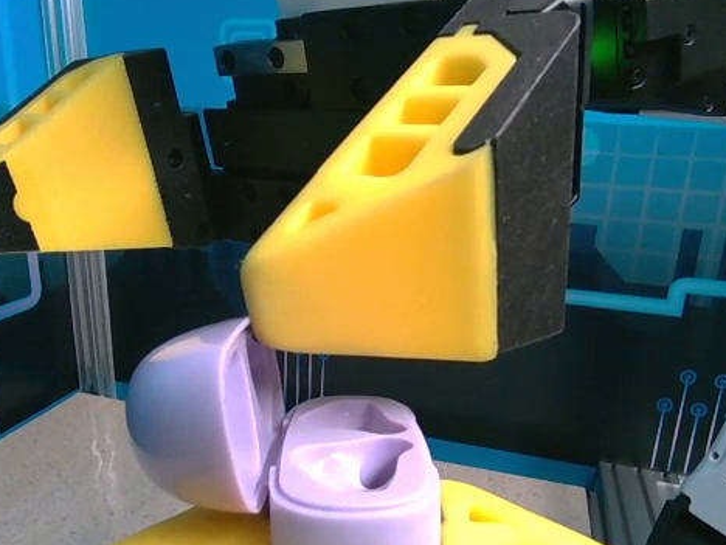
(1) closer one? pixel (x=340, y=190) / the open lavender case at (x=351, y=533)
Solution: the open lavender case at (x=351, y=533)
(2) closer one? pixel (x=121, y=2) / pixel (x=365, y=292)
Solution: pixel (x=365, y=292)
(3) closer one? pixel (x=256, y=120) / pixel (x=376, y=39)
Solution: pixel (x=376, y=39)
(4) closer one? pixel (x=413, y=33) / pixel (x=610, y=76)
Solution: pixel (x=413, y=33)
